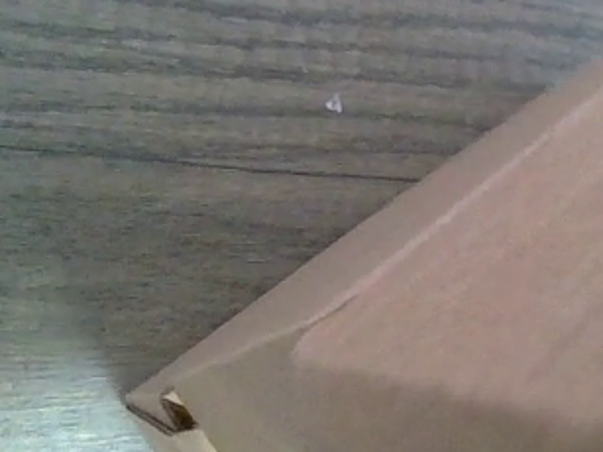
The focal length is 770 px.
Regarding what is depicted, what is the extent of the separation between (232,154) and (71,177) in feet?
0.14

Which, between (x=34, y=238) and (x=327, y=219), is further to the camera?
(x=327, y=219)

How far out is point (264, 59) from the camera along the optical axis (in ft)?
0.76

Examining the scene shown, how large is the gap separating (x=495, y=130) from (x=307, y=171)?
7.0cm

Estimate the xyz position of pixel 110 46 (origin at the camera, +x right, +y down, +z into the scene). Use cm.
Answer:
(-4.9, -4.7, 21.5)

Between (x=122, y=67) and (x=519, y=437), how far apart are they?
173 mm

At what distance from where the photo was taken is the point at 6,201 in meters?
0.20

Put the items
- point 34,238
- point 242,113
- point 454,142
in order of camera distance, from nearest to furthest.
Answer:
1. point 34,238
2. point 242,113
3. point 454,142

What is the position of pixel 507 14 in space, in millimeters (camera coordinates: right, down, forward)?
(73, -75, 267)

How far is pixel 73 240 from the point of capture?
20.5cm

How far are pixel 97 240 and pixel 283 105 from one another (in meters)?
0.07

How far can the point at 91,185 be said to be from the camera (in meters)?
0.21

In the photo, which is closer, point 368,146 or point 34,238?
point 34,238

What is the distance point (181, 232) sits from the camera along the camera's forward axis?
21.6 centimetres

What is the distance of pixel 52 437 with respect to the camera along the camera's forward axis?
198 millimetres

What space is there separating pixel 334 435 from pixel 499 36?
8.38 inches

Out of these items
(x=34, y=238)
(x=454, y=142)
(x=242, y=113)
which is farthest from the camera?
(x=454, y=142)

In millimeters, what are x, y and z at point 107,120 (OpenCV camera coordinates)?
(-50, -27, 212)

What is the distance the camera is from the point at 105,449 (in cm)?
20.2

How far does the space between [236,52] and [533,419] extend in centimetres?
17.9

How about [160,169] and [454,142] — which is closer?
[160,169]

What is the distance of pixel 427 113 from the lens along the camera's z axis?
0.819 ft

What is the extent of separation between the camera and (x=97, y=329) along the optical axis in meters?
0.20
